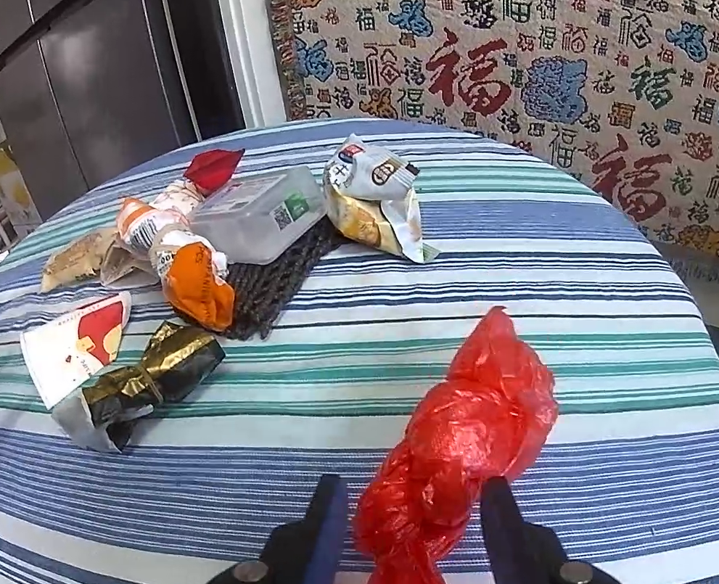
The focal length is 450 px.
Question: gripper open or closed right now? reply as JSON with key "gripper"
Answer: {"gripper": "open"}

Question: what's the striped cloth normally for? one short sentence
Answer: It's a tablecloth, used to cover and protect a table.

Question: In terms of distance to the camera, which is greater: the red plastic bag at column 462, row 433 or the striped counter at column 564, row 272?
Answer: striped counter

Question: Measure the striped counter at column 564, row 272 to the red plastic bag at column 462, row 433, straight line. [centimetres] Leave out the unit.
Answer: 17.7

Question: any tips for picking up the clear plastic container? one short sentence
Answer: Grip it gently by its sides so the thin plastic doesn't crack or slip.

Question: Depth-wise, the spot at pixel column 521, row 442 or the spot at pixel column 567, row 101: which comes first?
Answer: spot at pixel column 521, row 442

